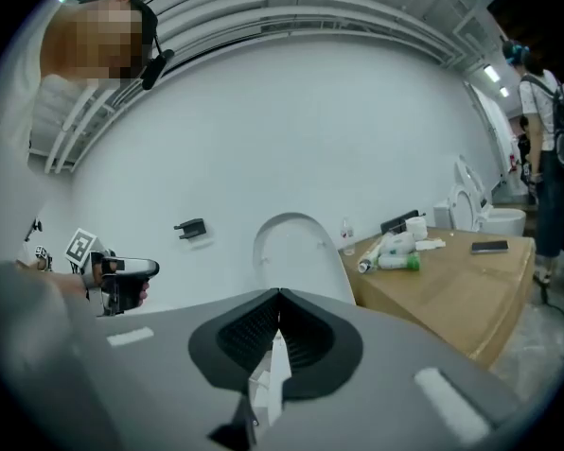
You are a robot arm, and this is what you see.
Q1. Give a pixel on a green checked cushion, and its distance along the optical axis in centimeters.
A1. I can't answer that: there isn't a green checked cushion in the photo.

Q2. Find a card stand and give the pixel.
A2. This photo doesn't show any card stand.

